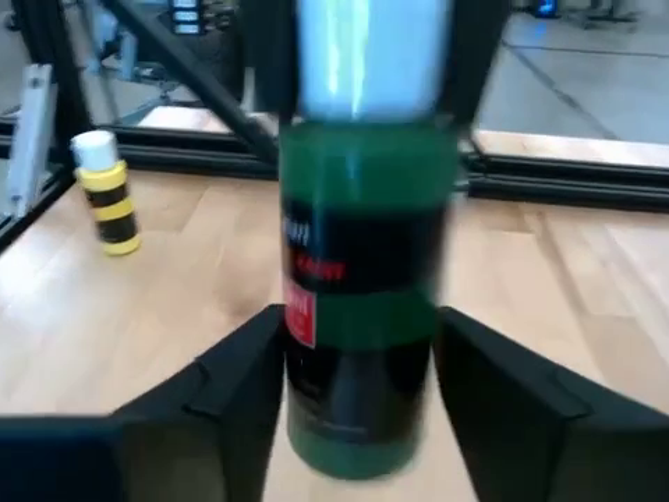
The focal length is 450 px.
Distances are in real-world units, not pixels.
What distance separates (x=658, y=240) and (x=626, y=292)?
0.346ft

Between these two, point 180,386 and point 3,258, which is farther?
point 3,258

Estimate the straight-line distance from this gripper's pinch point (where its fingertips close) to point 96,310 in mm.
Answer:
286

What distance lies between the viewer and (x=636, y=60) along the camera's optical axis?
167.75 inches

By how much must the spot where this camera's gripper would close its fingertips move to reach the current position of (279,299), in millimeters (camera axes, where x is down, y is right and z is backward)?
(19, -50, -241)

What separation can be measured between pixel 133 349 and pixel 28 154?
250mm

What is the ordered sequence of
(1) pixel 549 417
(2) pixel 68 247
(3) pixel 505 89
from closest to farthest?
(1) pixel 549 417 < (2) pixel 68 247 < (3) pixel 505 89

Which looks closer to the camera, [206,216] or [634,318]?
[634,318]

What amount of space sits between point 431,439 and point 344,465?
19.1 cm

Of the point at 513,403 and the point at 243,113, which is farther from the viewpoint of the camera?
the point at 243,113

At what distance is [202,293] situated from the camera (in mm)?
349

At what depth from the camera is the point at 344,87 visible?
0.07 meters

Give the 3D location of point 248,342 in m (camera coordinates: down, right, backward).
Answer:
(0.016, -0.016, -0.082)

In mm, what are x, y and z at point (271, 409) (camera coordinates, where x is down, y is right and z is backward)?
(30, -12, -86)

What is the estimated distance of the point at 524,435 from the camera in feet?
0.23

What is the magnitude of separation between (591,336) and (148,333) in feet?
1.05

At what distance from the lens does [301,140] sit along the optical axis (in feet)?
0.25

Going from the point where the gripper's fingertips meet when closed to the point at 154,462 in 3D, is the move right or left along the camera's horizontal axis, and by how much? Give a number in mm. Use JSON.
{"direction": "left", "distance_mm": 23}

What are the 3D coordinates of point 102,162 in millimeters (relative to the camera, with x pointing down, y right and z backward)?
(-66, -174, -333)

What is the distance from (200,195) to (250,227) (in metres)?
0.08

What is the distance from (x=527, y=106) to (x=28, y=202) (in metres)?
3.35

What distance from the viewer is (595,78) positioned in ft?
12.33

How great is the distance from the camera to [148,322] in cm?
32.2

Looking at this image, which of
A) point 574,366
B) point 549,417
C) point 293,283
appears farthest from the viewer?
point 574,366

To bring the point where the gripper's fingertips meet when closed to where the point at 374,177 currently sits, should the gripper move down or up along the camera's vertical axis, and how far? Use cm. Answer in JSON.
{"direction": "up", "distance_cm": 3.0}

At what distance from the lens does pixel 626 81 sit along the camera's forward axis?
3.72 metres

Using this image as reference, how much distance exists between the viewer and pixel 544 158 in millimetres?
532
